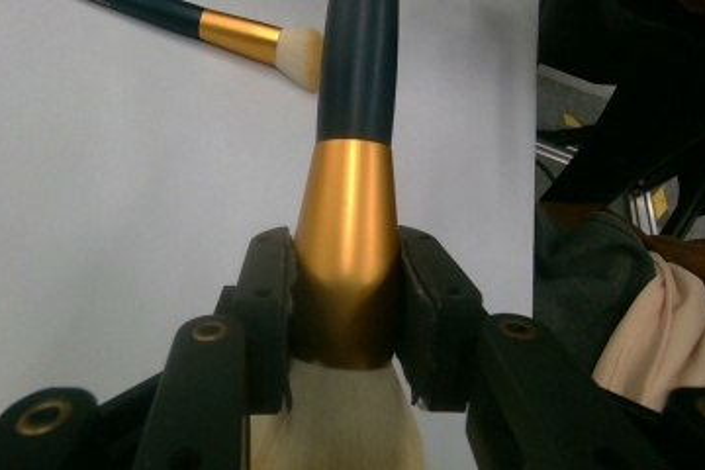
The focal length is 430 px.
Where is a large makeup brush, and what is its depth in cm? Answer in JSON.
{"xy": [347, 427], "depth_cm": 6.8}
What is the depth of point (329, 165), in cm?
7.6
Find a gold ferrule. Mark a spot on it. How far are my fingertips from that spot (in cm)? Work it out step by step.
Where the fingertips would meet: pixel (336, 263), depth ≈ 11.4 cm
Gold ferrule: pixel (245, 36), depth ≈ 23.9 cm
Forward = object depth - fingertip depth = 23.9 - 11.4 = 12.5 cm
Right of the fingertips ≈ -4.0 cm
Down from the fingertips ≈ -12.0 cm
Distance = sqrt(forward^2 + right^2 + down^2) = sqrt(12.5^2 + (-4.0)^2 + (-12.0)^2) = 17.8 cm
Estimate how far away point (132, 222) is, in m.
0.189
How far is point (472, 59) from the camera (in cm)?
30.4
